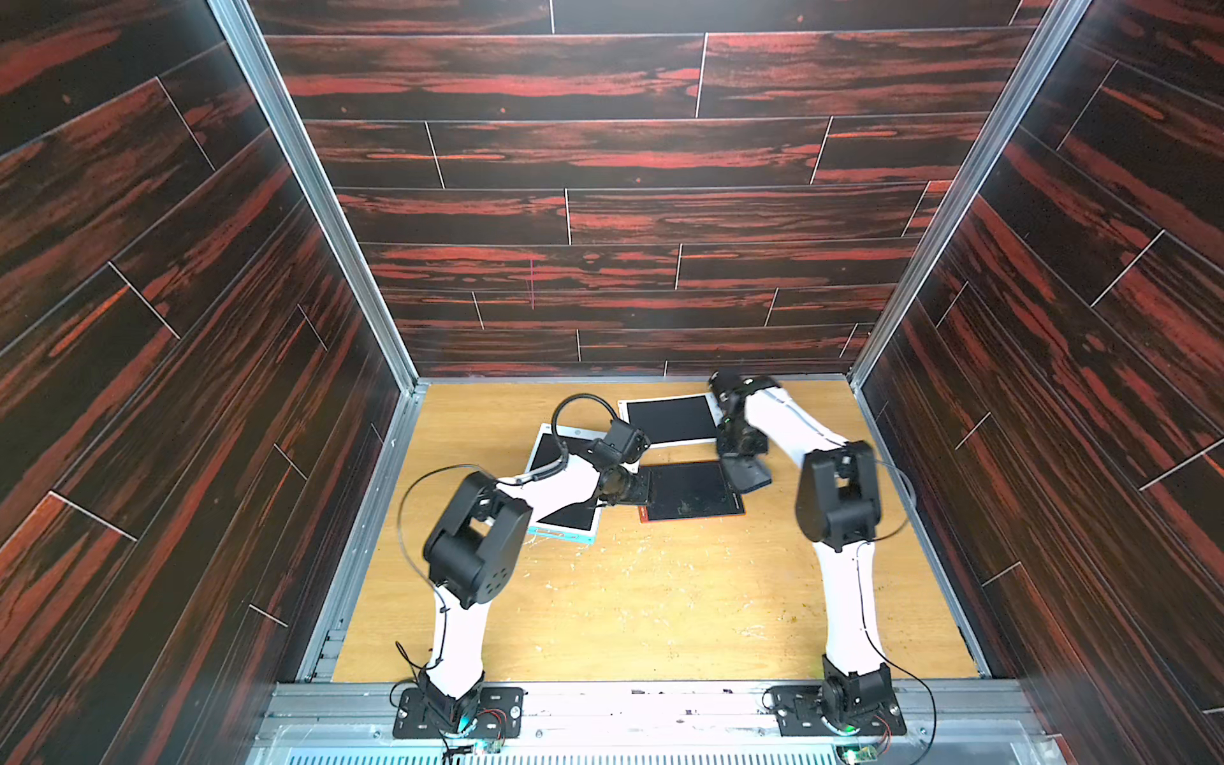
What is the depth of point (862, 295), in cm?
106.1
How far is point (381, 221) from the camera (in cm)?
91.8
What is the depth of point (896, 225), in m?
0.936
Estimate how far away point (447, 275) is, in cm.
100.9
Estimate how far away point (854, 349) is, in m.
1.194
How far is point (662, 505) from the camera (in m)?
0.987
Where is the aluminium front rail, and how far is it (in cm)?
(575, 724), 74.3 cm
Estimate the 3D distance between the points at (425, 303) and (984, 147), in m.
1.110
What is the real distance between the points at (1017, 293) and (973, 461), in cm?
29.5
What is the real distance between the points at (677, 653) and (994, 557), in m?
0.578
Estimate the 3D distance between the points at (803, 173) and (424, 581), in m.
0.903
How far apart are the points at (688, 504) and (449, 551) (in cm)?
57.5
